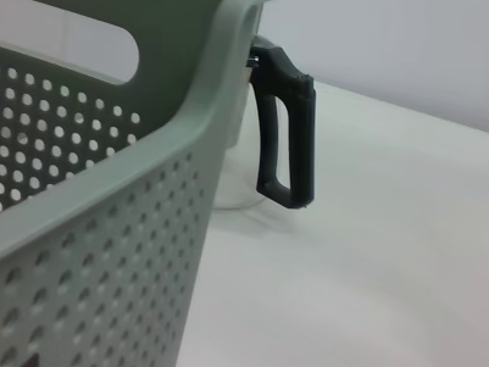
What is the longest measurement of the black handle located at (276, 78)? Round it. Around 11 cm.
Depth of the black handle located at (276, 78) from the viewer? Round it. Around 48 cm.
